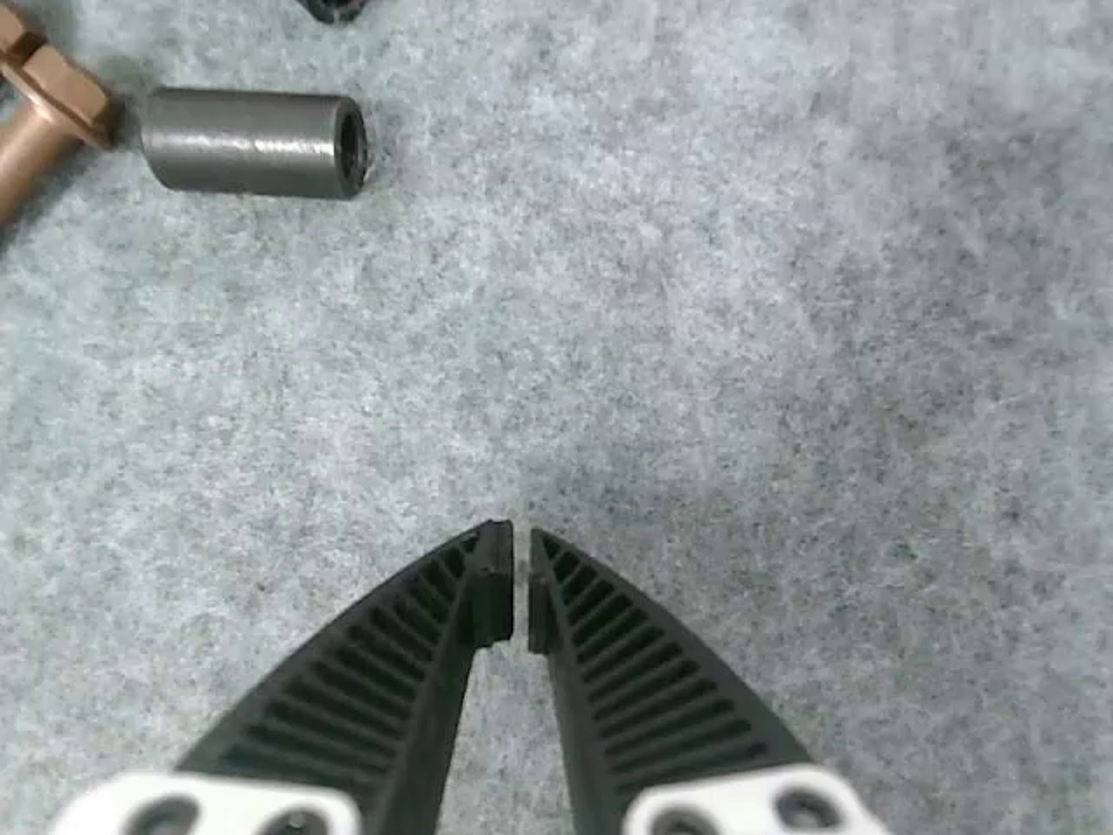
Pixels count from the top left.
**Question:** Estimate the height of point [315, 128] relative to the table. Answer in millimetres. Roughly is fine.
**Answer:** 15

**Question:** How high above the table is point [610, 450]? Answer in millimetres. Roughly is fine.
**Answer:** 0

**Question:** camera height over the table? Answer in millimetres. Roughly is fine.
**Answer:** 141

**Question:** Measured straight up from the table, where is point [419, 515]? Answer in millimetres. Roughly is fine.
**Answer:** 0

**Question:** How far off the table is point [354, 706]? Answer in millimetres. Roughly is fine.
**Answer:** 50

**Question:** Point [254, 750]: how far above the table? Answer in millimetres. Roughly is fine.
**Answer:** 57

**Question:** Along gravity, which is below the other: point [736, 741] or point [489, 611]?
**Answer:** point [489, 611]

